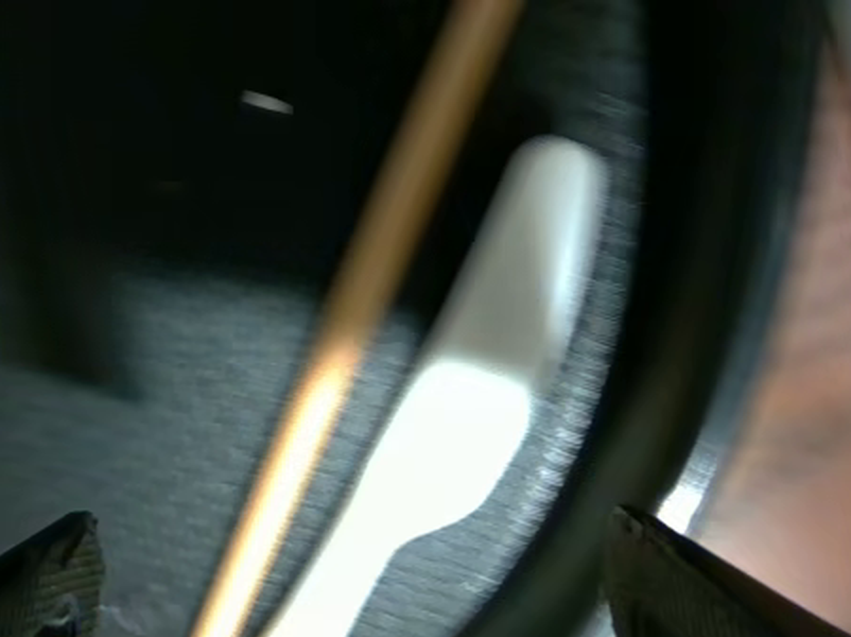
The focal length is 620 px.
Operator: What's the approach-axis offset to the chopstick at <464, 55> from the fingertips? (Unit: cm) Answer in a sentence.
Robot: Only counting the approach direction, the chopstick at <464, 55> is forward of the fingertip plane by 2.8 cm.
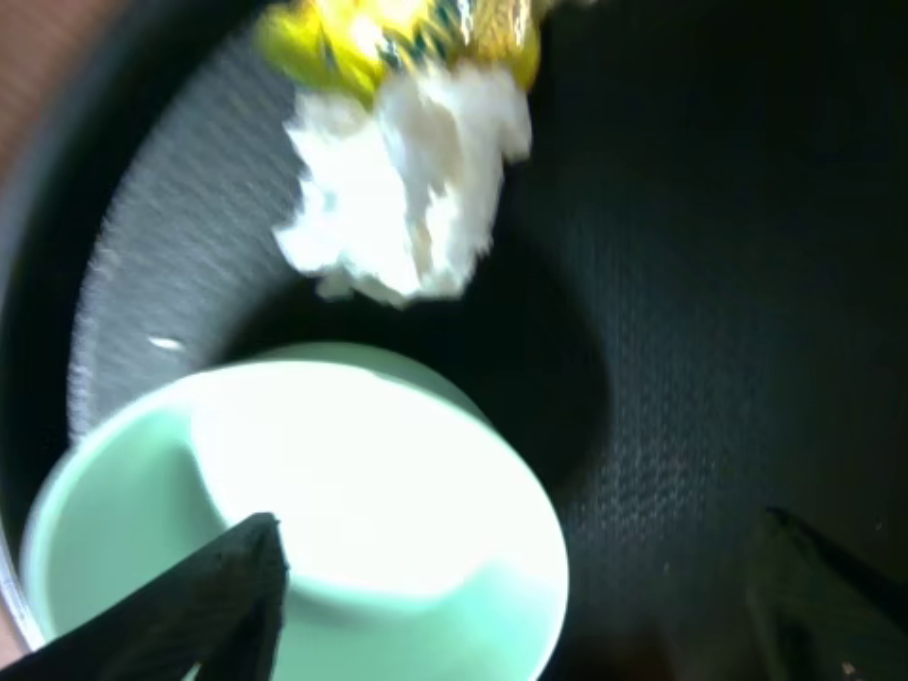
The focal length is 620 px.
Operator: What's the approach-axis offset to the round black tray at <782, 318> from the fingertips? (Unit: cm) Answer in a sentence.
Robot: Only counting the approach direction, the round black tray at <782, 318> is forward of the fingertip plane by 10.0 cm.
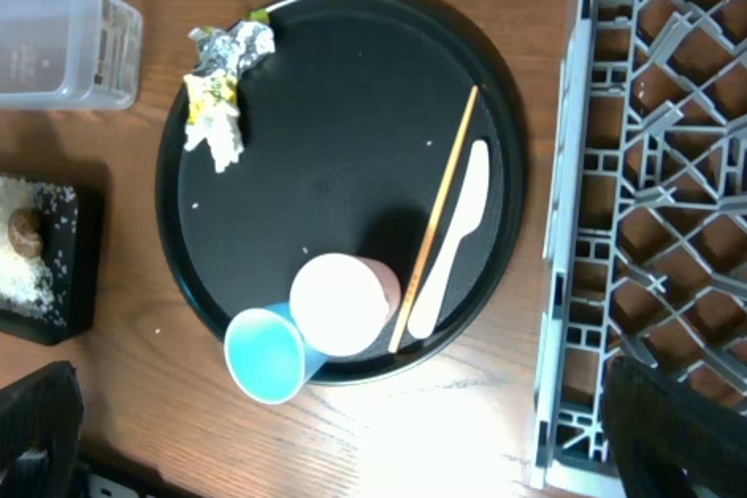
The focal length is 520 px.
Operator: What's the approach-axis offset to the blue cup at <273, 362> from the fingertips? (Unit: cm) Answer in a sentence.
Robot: Only counting the approach direction, the blue cup at <273, 362> is forward of the fingertip plane by 26.4 cm.
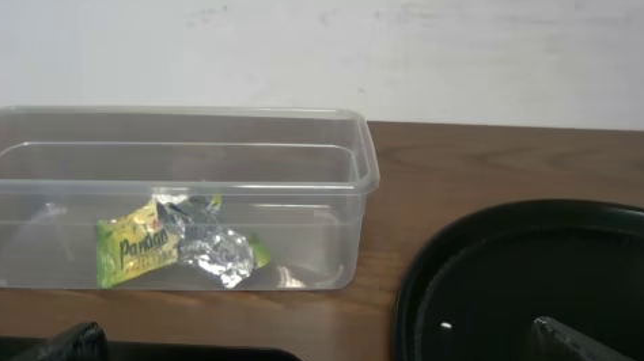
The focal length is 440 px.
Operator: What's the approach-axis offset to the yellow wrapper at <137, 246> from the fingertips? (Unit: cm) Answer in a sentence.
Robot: Only counting the approach direction, the yellow wrapper at <137, 246> is forward of the fingertip plane by 18.3 cm.
